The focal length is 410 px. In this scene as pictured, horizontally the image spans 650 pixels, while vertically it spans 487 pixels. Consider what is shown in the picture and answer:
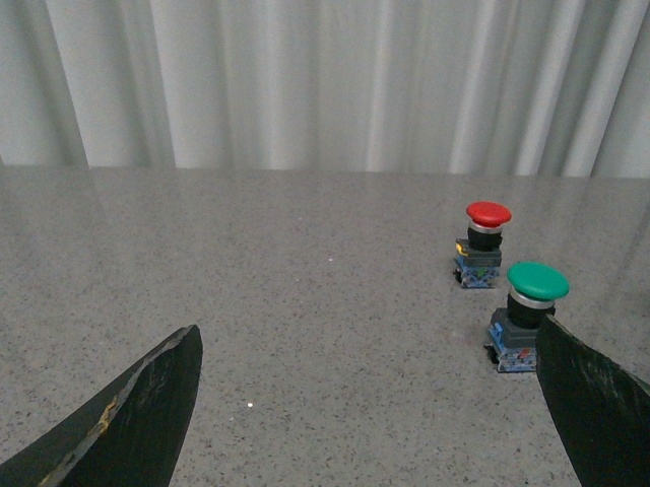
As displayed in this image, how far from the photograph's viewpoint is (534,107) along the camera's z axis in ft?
2.08

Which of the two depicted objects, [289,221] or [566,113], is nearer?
[289,221]

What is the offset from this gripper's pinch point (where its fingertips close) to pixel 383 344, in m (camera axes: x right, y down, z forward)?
(0.036, 0.056, 0.216)

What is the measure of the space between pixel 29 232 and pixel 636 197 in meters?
0.83

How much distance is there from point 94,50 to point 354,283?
560 mm

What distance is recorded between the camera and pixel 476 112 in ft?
2.08

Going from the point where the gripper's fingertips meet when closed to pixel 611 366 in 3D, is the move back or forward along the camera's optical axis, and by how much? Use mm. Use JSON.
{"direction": "back", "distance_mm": 22}

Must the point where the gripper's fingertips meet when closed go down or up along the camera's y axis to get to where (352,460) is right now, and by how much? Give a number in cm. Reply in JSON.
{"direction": "down", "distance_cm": 10.4}

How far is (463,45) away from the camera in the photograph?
1.974 ft

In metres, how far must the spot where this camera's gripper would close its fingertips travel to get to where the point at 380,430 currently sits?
0.18

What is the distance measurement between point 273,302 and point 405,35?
463mm

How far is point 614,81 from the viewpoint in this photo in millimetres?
602

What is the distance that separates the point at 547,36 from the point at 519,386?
1.796 ft

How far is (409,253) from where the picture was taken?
0.44 meters

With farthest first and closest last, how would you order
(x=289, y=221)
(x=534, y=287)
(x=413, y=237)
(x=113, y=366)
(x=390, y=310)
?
(x=289, y=221) → (x=413, y=237) → (x=390, y=310) → (x=113, y=366) → (x=534, y=287)

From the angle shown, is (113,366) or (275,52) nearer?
(113,366)

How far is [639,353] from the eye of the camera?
0.31 m

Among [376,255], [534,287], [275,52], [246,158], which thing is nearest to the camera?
[534,287]

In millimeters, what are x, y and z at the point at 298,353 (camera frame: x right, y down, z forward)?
(-20, 79, 309)

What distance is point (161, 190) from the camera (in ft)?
1.99

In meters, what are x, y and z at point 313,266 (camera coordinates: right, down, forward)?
(-0.012, 0.017, 0.419)

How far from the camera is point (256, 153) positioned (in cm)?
69.4

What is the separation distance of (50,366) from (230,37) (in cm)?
52.5

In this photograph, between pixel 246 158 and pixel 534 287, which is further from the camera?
pixel 246 158

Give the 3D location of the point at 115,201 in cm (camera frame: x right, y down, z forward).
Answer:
(-29.5, -6.8, 56.9)

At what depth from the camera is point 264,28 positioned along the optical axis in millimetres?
589

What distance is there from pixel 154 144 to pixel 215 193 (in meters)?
0.20
